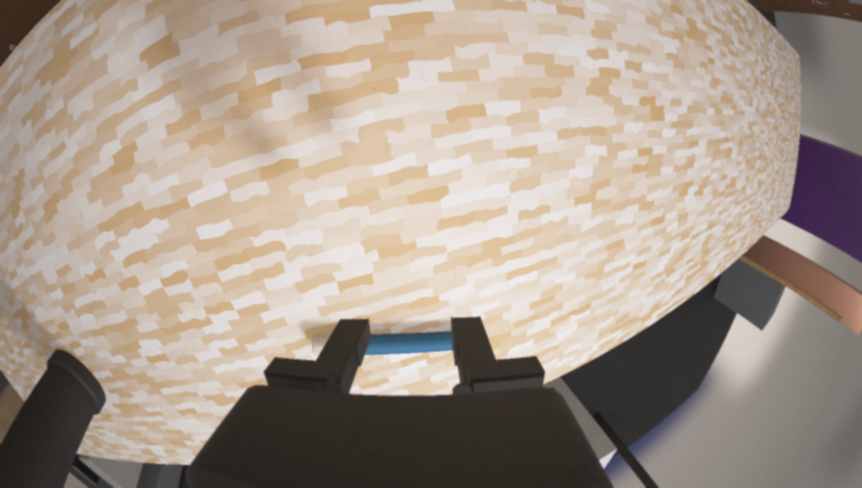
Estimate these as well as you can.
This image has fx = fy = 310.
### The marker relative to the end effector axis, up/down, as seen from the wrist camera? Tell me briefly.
Move 59 mm down.

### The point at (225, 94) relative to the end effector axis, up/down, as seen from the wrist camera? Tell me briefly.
Move 123 mm up.

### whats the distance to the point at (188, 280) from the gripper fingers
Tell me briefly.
Around 175 mm to the point at (188, 280).

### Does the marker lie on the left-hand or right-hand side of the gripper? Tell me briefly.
That's left.

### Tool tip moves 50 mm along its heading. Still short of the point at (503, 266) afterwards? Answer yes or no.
yes

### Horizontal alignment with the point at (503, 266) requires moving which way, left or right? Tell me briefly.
From what I can see, right.

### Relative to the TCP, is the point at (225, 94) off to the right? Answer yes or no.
no

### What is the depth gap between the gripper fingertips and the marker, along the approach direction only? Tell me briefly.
86 mm along the approach axis.

